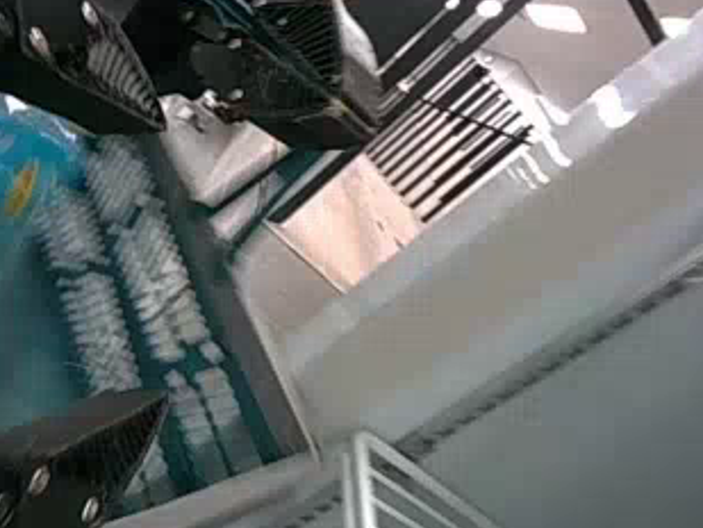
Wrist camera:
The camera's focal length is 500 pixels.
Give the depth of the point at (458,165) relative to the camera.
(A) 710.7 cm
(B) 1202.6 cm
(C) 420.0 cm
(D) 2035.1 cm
C
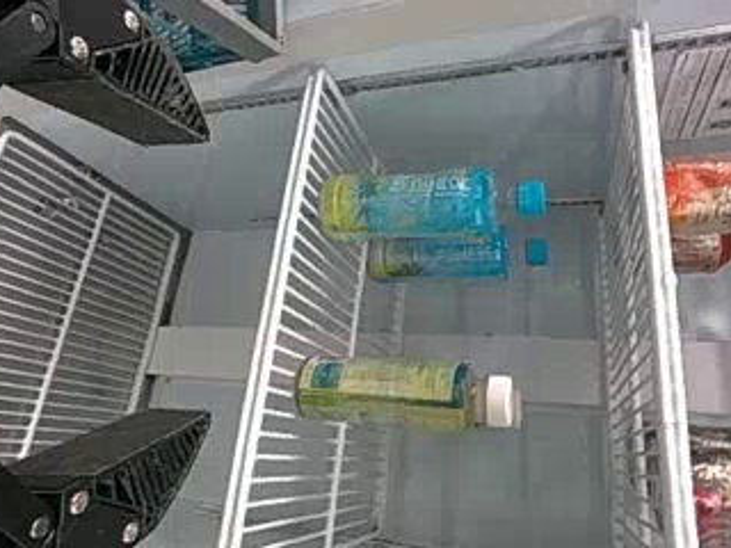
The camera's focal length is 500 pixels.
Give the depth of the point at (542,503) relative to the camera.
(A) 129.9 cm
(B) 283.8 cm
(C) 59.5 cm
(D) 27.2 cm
C
